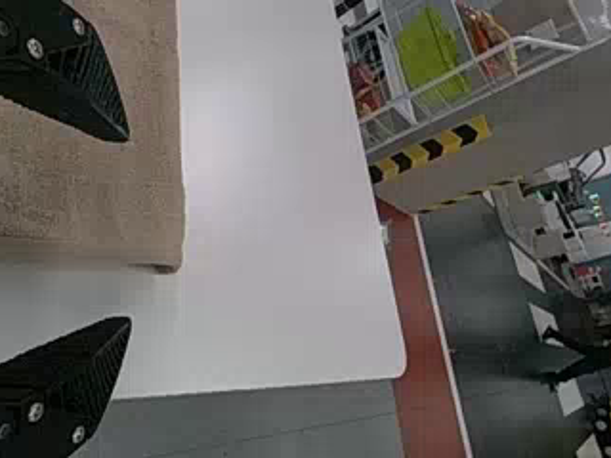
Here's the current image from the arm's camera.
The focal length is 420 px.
the spot at (x=178, y=317) camera depth (cm) = 31.2
the spot at (x=346, y=165) depth estimate (cm) = 64.3
camera range to the spot at (x=130, y=35) (cm) = 34.2
depth at the spot at (x=272, y=69) (cm) = 55.5
camera depth of the spot at (x=396, y=273) (cm) = 268.4
the spot at (x=346, y=165) to the spot at (x=272, y=69) straight line (cm) = 18.1
the spot at (x=482, y=170) camera range (cm) = 262.1
depth at the spot at (x=545, y=157) (cm) = 254.4
